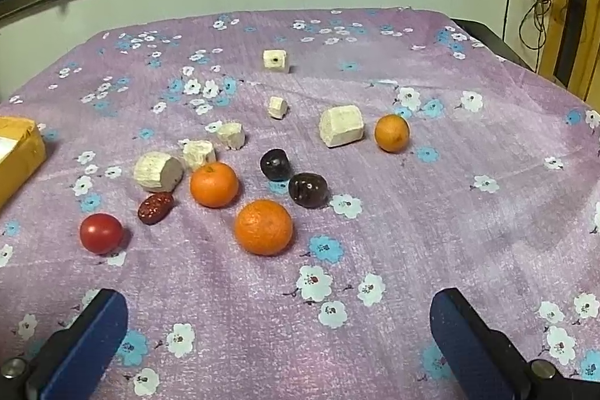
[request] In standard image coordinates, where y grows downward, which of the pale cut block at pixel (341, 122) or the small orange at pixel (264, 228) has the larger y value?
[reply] The small orange
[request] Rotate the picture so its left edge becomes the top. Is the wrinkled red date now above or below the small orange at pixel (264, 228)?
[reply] Above
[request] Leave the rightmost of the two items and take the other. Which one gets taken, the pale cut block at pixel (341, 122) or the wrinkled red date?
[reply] The wrinkled red date
